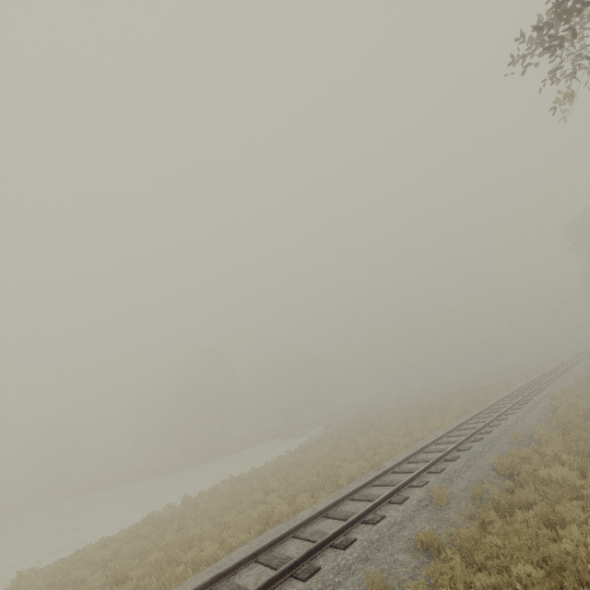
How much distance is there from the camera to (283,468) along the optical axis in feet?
59.2

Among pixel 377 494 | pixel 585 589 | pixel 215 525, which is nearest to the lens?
pixel 585 589

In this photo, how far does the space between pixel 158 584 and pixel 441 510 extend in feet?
25.5

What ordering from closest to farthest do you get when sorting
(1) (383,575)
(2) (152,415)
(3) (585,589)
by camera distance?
1. (3) (585,589)
2. (1) (383,575)
3. (2) (152,415)

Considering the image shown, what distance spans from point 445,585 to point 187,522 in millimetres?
10723

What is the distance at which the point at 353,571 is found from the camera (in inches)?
242

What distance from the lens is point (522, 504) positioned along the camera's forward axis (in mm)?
7422

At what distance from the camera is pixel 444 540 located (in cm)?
659

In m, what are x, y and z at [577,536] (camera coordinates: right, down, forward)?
(5.37, 4.60, 5.60)

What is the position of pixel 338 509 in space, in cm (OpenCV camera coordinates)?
(137, 673, 926)

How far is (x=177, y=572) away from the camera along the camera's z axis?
26.5 ft

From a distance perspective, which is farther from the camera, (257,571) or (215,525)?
(215,525)

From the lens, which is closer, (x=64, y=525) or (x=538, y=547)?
(x=538, y=547)

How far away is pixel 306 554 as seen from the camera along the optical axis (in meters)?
6.64

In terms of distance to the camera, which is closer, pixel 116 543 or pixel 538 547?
pixel 538 547

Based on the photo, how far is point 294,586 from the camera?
5934mm

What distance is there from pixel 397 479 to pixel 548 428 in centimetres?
793

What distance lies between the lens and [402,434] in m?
18.9
